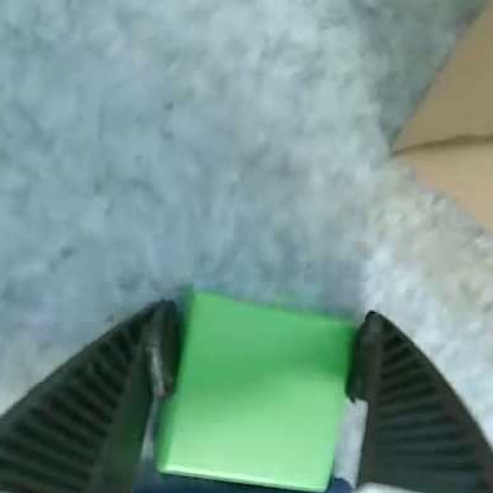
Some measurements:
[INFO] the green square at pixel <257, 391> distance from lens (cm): 9.8
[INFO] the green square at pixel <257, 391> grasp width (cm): 2.9
